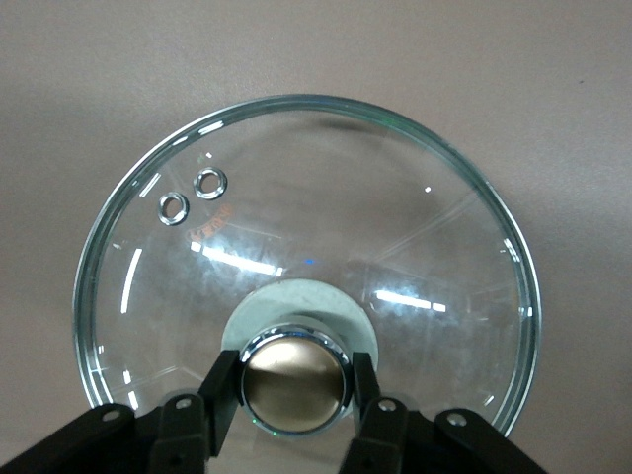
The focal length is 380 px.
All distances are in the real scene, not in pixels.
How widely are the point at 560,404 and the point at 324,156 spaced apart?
23.3 cm

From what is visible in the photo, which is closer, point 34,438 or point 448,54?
point 448,54

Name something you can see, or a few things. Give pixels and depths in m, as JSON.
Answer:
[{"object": "lid", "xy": [305, 226], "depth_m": 0.231}]

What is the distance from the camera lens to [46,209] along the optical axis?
26.0 cm

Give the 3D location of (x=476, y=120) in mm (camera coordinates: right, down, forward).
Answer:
(94, -72, 228)

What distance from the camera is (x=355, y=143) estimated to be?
0.22 m

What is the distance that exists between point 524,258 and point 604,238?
0.240 feet

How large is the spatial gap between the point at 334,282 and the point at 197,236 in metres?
0.09

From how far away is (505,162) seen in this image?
0.761 feet

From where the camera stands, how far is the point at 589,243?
0.782 ft

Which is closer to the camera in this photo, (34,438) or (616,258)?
(616,258)

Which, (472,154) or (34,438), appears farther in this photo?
(34,438)

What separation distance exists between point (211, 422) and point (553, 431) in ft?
0.84

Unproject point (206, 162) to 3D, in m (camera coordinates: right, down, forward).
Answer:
(-0.066, -0.046, 0.223)

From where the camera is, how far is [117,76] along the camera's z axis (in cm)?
23.8

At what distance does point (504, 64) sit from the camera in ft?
0.72

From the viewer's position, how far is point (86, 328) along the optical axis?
0.20 meters

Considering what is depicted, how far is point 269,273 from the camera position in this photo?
9.11 inches
